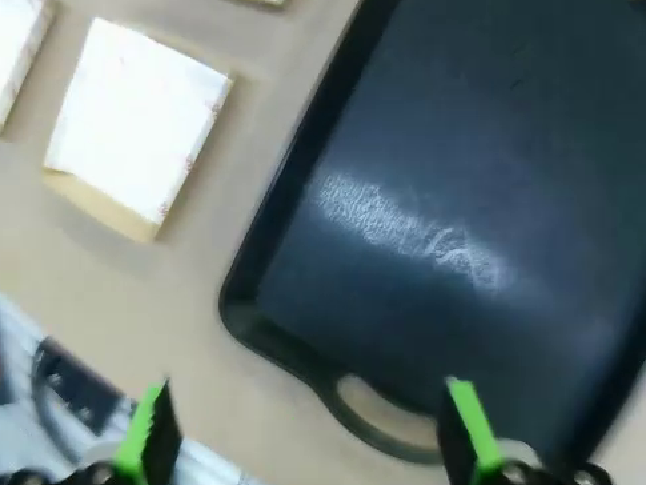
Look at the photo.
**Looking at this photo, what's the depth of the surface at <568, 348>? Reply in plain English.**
In camera coordinates, the surface at <568, 348> has a depth of 30 centimeters.

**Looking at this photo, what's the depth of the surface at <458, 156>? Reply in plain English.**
In camera coordinates, the surface at <458, 156> has a depth of 31 centimeters.

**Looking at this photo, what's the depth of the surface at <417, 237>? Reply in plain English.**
In camera coordinates, the surface at <417, 237> has a depth of 32 centimeters.

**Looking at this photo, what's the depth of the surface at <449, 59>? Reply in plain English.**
In camera coordinates, the surface at <449, 59> has a depth of 31 centimeters.

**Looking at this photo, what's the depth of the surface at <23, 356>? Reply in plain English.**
In camera coordinates, the surface at <23, 356> has a depth of 57 centimeters.

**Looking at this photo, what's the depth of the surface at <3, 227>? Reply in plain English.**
In camera coordinates, the surface at <3, 227> has a depth of 39 centimeters.

